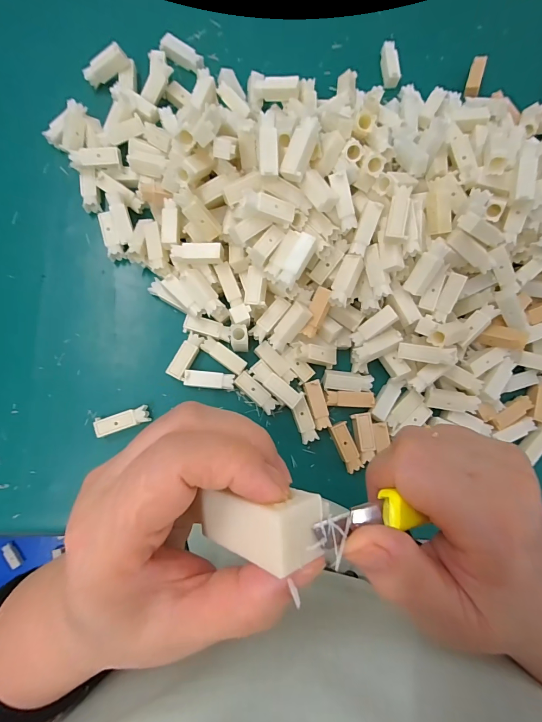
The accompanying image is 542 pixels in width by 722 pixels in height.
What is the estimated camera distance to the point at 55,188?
0.478 meters

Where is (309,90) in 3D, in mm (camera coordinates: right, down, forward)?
(53, -367, 479)

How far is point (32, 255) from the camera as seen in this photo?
0.471 m

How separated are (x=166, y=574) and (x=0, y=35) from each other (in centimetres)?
77.6

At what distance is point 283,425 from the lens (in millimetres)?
457

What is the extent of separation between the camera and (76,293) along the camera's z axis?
467 millimetres

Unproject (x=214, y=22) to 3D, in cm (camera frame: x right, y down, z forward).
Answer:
(-8.6, -51.5, 53.8)

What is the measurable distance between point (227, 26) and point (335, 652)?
748mm

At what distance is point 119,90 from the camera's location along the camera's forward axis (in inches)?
17.64

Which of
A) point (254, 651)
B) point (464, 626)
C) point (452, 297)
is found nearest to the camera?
point (464, 626)

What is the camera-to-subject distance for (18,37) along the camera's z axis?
0.528 meters

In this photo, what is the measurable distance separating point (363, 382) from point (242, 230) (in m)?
0.239

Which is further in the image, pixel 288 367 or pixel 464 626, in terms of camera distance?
pixel 288 367

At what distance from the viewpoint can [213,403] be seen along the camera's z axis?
457mm

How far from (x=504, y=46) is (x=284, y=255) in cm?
53.5

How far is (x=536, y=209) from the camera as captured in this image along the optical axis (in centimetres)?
42.6

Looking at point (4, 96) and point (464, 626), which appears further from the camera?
point (4, 96)

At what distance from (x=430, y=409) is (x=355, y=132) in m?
0.354

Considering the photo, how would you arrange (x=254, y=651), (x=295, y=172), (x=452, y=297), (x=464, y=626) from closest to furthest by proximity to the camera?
(x=464, y=626), (x=254, y=651), (x=295, y=172), (x=452, y=297)

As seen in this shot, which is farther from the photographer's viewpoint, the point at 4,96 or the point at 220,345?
the point at 4,96

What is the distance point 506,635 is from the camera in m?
0.127

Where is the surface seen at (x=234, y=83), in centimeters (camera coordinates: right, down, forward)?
(-5.1, -38.9, 49.6)

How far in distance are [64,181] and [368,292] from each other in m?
0.431
